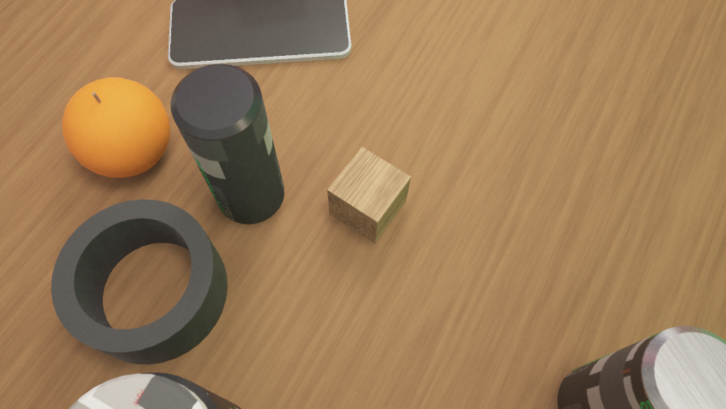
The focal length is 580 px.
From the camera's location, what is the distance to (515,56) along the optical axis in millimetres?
516

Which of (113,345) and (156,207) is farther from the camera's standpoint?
(156,207)

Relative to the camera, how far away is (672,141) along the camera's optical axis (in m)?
0.482

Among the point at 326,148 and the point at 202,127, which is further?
the point at 326,148

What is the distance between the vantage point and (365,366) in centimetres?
40.3

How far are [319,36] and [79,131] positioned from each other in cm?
21.6

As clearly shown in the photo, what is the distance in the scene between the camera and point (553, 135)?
1.585ft

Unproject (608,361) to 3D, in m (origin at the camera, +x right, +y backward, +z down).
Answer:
(0.139, -0.327, 0.089)

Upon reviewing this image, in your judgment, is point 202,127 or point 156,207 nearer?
point 202,127

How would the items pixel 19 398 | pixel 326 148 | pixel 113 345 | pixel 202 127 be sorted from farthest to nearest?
pixel 326 148
pixel 19 398
pixel 113 345
pixel 202 127

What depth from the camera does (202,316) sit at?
382mm

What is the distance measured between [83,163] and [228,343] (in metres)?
0.168

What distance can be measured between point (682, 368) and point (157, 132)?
1.194 ft

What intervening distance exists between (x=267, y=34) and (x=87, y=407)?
354 mm

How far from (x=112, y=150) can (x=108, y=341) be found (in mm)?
134

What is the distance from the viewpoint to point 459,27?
0.529 metres

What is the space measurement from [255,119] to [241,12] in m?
0.230

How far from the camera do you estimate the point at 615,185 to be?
464 mm

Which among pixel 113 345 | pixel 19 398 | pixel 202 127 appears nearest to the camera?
pixel 202 127

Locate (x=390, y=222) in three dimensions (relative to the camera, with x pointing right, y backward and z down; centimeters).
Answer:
(2.1, -44.5, 1.4)

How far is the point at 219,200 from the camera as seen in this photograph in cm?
41.3

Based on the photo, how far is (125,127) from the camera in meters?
0.407

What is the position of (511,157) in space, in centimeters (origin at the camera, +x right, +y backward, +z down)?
(12.2, -47.4, -3.9)
